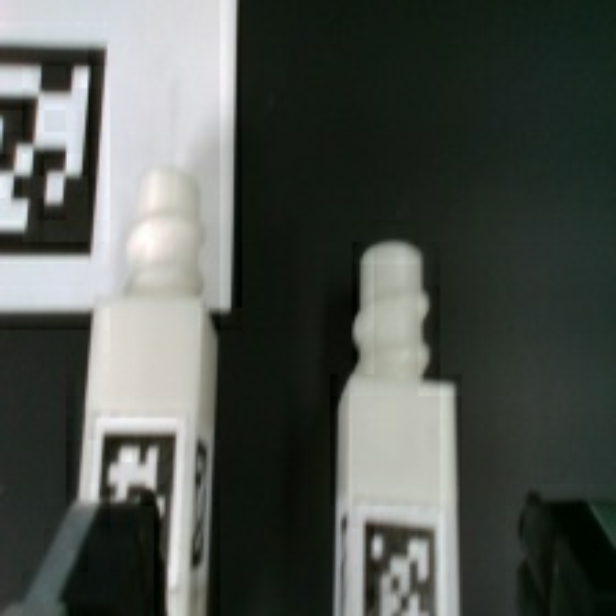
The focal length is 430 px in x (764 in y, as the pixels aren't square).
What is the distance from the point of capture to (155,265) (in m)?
0.13

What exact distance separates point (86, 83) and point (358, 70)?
0.11m

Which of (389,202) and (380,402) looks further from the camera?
(389,202)

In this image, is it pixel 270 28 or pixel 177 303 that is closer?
pixel 177 303

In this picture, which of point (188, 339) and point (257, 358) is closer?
point (188, 339)

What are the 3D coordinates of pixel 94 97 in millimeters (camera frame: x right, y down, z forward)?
(-83, -44, 166)

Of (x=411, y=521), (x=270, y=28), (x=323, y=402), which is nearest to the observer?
(x=411, y=521)

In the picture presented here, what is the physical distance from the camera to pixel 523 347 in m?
0.16

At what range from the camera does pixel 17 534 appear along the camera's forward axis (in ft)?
0.46

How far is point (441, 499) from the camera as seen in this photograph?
119 mm

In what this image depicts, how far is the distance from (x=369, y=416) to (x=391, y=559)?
22mm

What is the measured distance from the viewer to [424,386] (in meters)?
0.12

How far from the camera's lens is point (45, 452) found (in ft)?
0.48

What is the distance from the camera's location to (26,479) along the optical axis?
143 millimetres

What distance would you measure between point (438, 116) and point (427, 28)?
0.02 meters

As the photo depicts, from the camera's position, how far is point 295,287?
15.9 centimetres

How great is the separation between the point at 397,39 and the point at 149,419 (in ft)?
0.42

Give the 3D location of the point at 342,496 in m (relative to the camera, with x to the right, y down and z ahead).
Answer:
(0.009, 0.032, 0.128)

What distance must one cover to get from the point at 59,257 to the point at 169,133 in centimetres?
4.6

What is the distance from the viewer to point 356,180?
0.550ft

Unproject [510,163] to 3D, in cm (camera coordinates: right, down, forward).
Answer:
(7.8, -3.1, 17.3)

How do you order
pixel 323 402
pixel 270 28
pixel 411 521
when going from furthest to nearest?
pixel 270 28 → pixel 323 402 → pixel 411 521

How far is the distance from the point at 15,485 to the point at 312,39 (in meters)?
0.14
